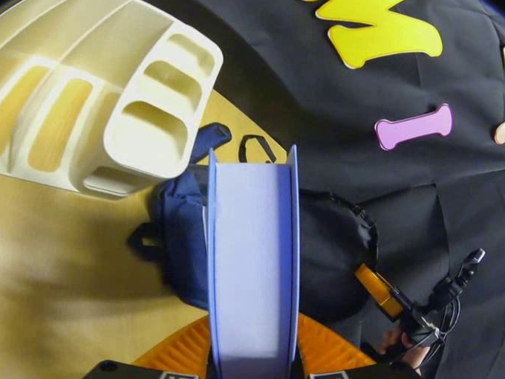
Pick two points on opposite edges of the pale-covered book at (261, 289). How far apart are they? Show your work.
Physical size ≈ 4.0 cm
Edge pixels: (208, 291), (298, 288)
Size in pixels = √((298 − 208)² + (291 − 288)²) = 90 px
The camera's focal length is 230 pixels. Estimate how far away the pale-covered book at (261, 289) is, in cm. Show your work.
Distance from the camera = focal length × physical size / size in pixels = 230 × 4.0 / 90 = 10.2 cm
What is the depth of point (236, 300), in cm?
9.8
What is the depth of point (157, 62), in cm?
17.6
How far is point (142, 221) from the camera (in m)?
0.312
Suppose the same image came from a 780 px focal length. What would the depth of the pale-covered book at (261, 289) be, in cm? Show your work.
Distance from the camera = focal length × physical size / size in pixels = 780 × 4.0 / 90 = 34.7 cm
